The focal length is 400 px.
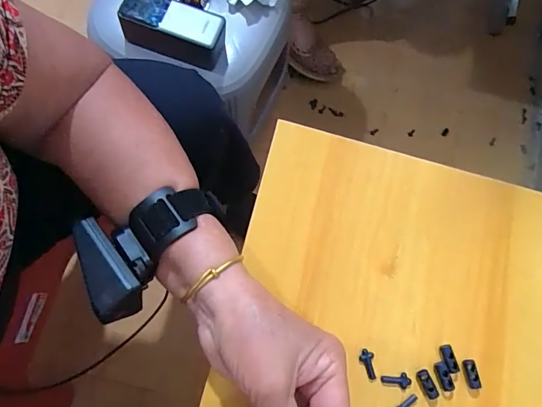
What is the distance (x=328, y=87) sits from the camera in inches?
34.25

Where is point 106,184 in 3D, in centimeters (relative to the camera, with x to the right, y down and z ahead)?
(-11.1, -1.3, 26.3)

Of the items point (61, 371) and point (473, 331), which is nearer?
point (473, 331)

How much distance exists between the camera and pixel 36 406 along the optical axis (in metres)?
0.64

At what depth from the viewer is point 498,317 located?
0.30 metres

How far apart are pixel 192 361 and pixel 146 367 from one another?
0.08 meters

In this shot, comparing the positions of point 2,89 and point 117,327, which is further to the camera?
point 117,327

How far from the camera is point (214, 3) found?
0.56 meters

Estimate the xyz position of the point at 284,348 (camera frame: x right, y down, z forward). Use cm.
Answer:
(0.7, 7.9, 22.0)

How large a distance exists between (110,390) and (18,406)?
5.48 inches

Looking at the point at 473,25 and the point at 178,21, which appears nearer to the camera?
the point at 178,21

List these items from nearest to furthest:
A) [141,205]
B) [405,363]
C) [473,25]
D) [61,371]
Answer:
[141,205] < [405,363] < [61,371] < [473,25]

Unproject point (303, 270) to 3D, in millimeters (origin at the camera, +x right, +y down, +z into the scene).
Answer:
(23, 48, 291)

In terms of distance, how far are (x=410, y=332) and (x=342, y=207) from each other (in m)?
0.10

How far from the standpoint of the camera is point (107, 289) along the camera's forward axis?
0.798 ft

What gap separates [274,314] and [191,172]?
11.3 centimetres

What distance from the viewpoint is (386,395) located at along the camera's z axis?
0.28m

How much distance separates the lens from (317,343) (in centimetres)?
23.4

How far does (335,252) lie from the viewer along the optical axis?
297 mm

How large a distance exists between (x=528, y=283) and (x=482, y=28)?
2.881ft

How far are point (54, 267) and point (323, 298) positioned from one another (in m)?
0.37

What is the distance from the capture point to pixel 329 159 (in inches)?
12.34

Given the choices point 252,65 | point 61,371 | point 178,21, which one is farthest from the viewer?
point 61,371
